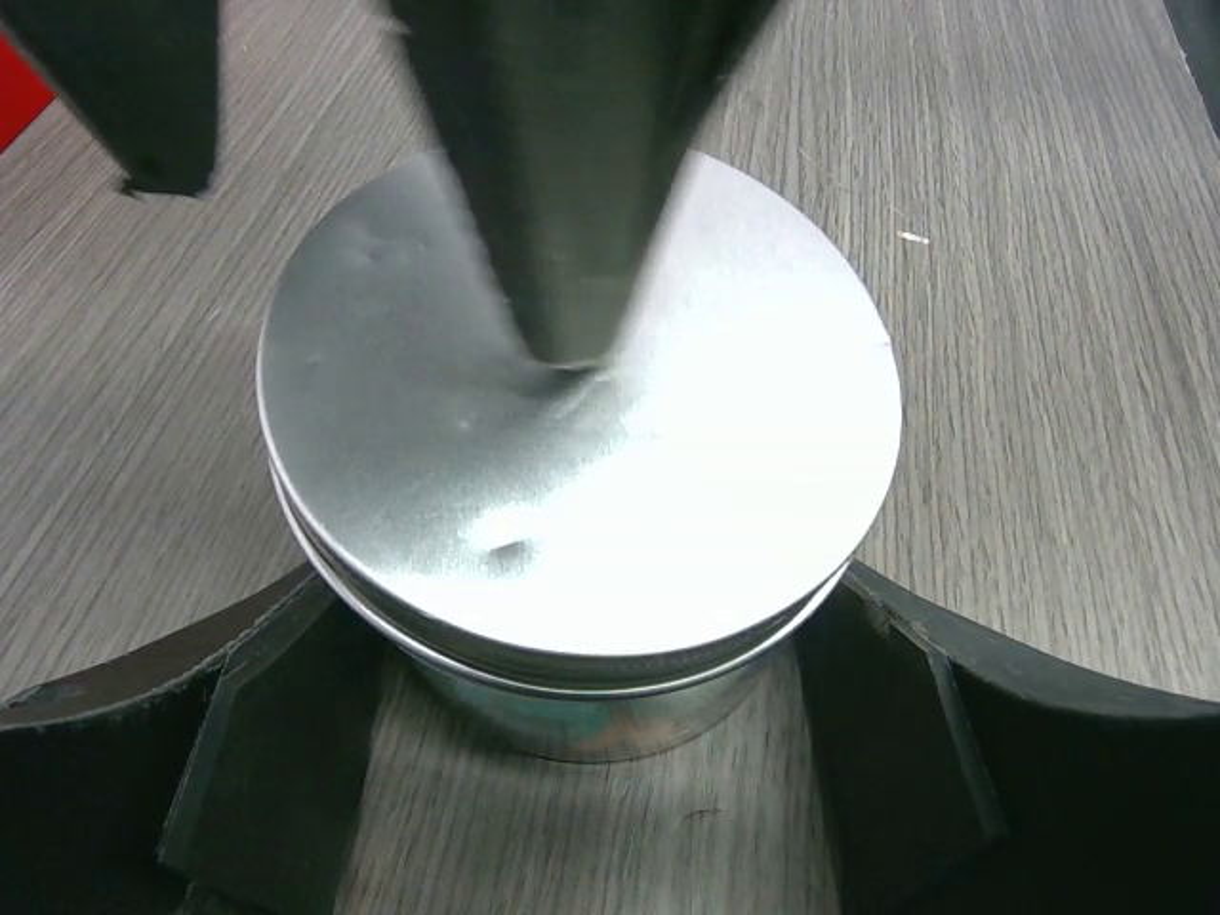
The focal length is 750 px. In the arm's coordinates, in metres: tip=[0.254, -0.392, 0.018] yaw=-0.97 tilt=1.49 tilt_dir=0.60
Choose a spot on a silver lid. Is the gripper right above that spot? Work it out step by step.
Silver lid: pixel (624, 519)
Spot straight below the gripper: (596, 568)
Offset right in the image: about 0.006 m
Offset up in the image: about -0.028 m, ignoring height (the point only appears above the landing spot because of the viewpoint)
Image right, in the arm's axes = (cos(yaw), sin(yaw)) = (cos(-0.97), sin(-0.97)) = (0.565, -0.825)
Image up, in the arm's axes = (-sin(yaw), cos(yaw)) = (0.825, 0.565)
Move = offset right * image right + offset up * image up = 0.006 * (0.565, -0.825) + (-0.028) * (0.825, 0.565) = (-0.020, -0.021) m
Goal = tip + move = (0.254, -0.392) + (-0.020, -0.021) = (0.234, -0.413) m
Distance to move = sqrt((-0.020)^2 + (-0.021)^2) = 0.029 m
Lined up (within 0.02 m)? 0.029 >= 0.02, so no
